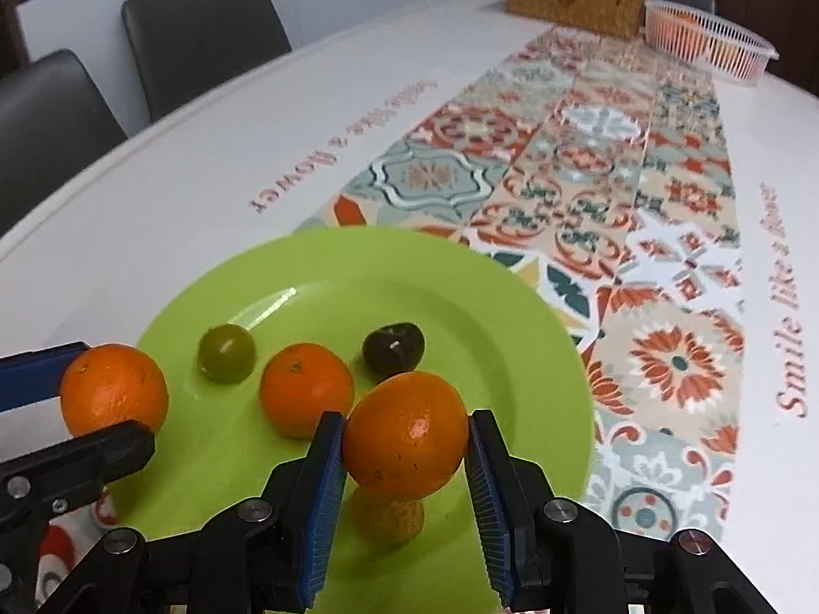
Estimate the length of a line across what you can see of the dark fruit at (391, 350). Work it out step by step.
Actual span ≈ 2.9 cm
Endpoints: (363, 360), (424, 339)
Apparent span = √((424 − 363)² + (360 − 339)²) = 65 px
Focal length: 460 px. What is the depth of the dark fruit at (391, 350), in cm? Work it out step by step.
Distance from the camera = focal length × actual span / apparent span = 460 × 2.9 / 65 = 20.5 cm
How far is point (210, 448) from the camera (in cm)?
18.9
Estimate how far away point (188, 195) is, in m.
0.343
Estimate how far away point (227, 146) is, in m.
0.397
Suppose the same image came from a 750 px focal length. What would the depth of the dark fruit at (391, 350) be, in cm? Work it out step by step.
Distance from the camera = focal length × actual span / apparent span = 750 × 2.9 / 65 = 33.5 cm
